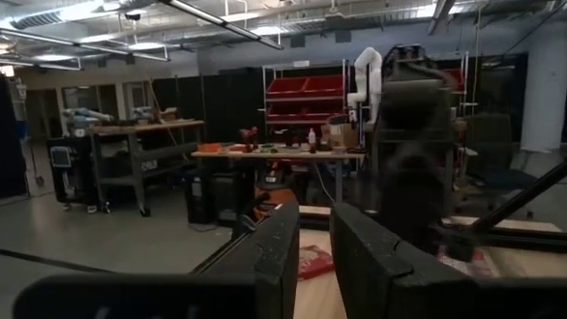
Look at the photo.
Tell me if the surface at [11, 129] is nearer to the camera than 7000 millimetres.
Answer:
Yes.
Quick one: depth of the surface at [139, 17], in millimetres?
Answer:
~4313 millimetres.
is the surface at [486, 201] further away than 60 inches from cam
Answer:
Yes.
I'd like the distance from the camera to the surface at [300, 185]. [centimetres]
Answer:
~316.7 centimetres.
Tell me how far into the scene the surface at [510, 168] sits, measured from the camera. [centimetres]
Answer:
~298.3 centimetres.
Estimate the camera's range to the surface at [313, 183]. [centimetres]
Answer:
~340.8 centimetres.
